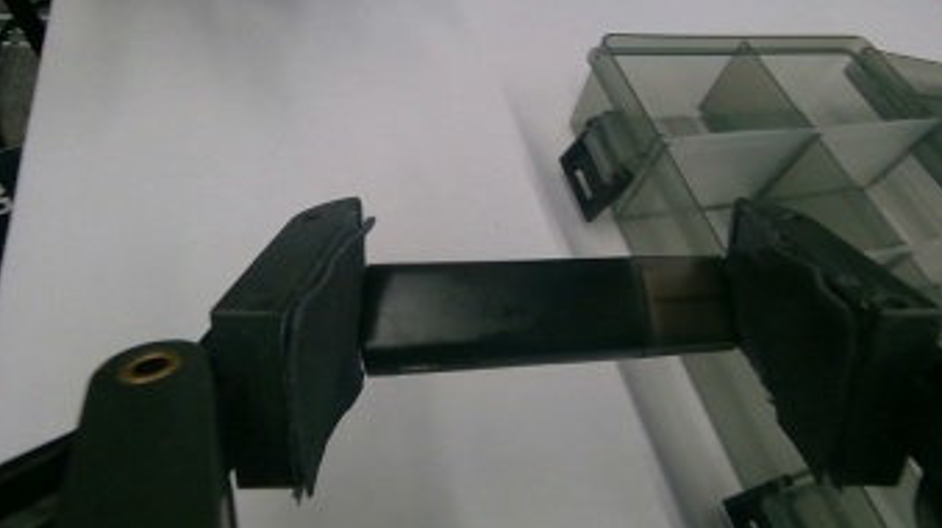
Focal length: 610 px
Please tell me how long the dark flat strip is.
Approx. 5.2 centimetres
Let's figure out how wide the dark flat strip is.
Approx. 1.4 centimetres
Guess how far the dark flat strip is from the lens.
Approx. 8.5 centimetres
